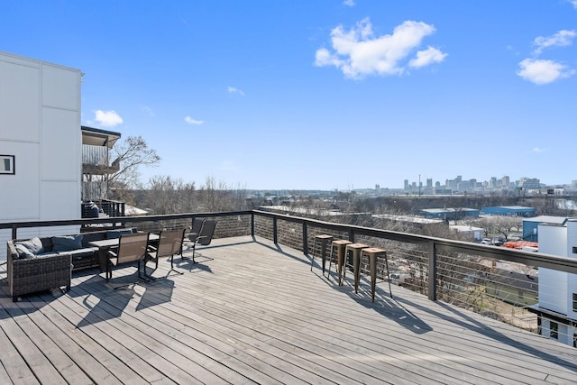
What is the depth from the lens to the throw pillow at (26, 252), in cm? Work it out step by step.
Edge pixels: (16, 244), (30, 258)
Real size parallel to the image plane ≈ 28.7 cm
Apparent size = sqrt((30 - 16)^2 + (258 - 244)^2) = 20 px
Focal length ≈ 290 px
Distance from the camera = focal length * real size / apparent size = 290 * 28.7 / 20 = 416.1 cm
